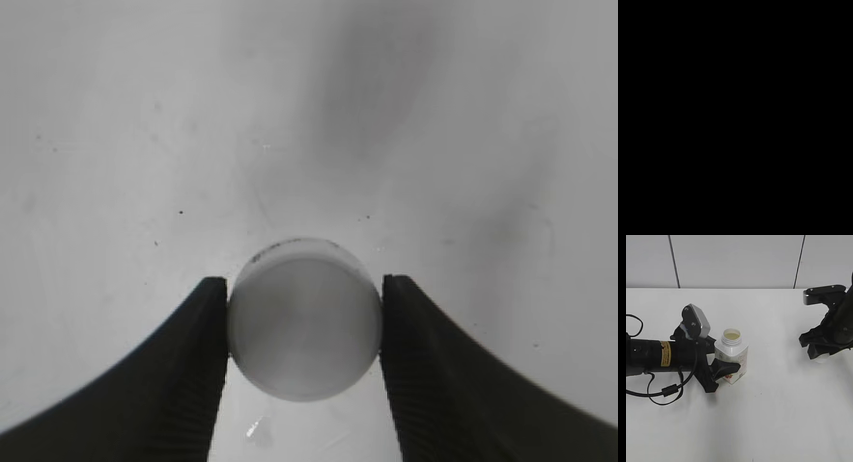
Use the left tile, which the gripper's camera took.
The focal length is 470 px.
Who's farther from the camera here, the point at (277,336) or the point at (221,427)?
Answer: point at (221,427)
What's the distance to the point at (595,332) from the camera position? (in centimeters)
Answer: 19.8
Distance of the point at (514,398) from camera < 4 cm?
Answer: nope
